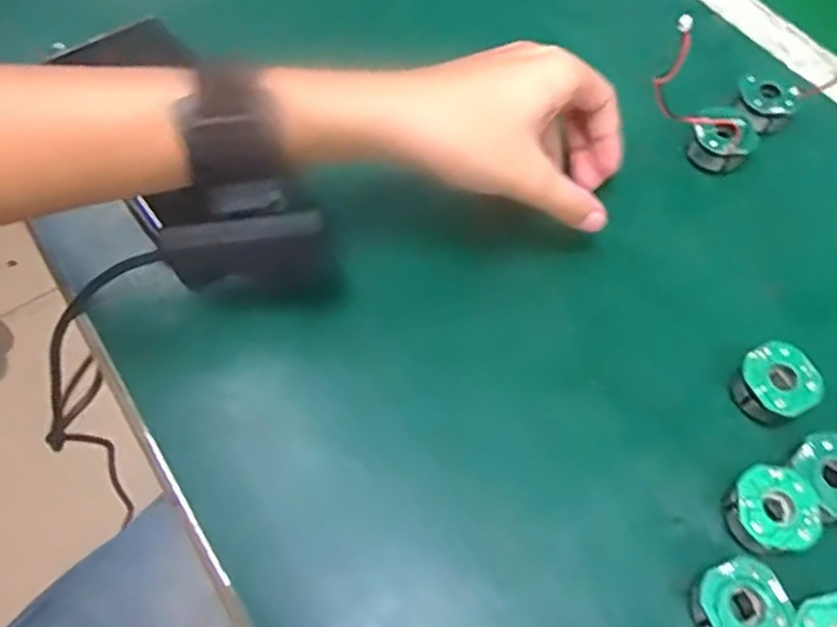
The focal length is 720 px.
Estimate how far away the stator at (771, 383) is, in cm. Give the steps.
Edge pixels: (729, 386), (824, 386)
Physical span ~ 4.1 cm
Span in the image = 824 - 729 = 95 px
Depth = focal length * physical span / span in the image = 720 * 4.1 / 95 = 31.1 cm
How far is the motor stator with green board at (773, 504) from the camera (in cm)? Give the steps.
Edge pixels: (725, 510), (821, 510)
Physical span ~ 3.8 cm
Span in the image = 821 - 725 = 96 px
Depth = focal length * physical span / span in the image = 720 * 3.8 / 96 = 28.5 cm
